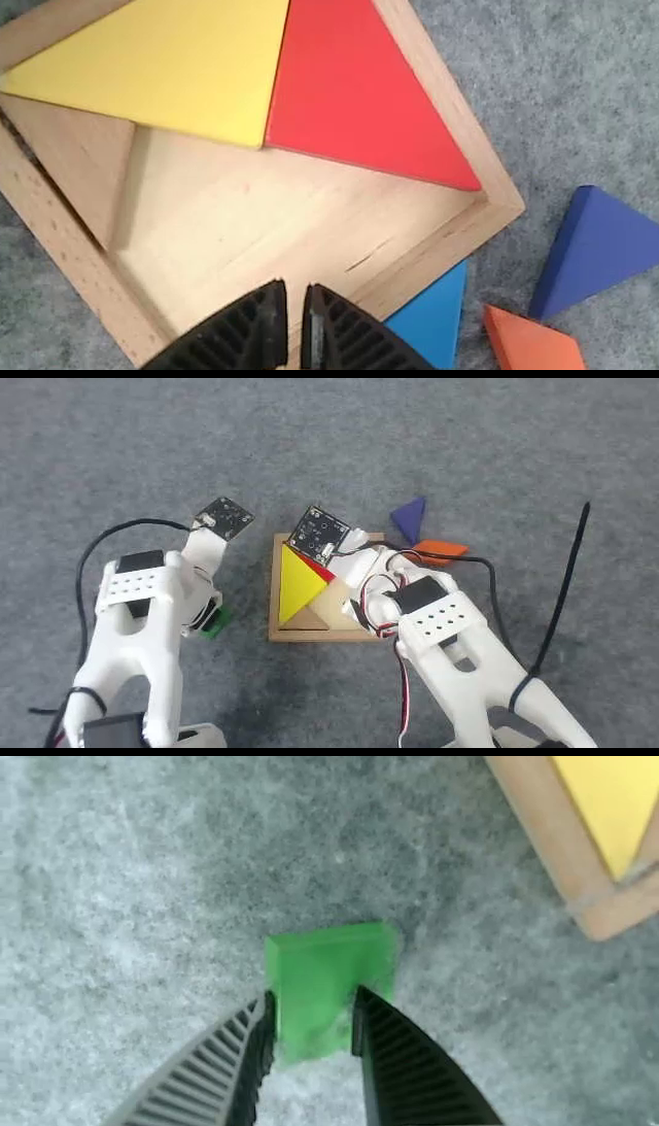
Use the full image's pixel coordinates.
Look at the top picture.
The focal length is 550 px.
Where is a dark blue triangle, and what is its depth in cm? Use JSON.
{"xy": [602, 246], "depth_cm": 18.5}
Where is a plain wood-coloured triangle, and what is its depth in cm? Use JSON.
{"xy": [76, 160], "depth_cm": 14.6}
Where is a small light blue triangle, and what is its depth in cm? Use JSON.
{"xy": [431, 321], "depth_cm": 16.7}
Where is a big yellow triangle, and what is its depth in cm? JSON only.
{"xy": [187, 53], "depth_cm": 14.9}
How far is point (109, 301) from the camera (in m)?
0.146
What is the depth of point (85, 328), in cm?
15.3
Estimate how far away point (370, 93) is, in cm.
16.2
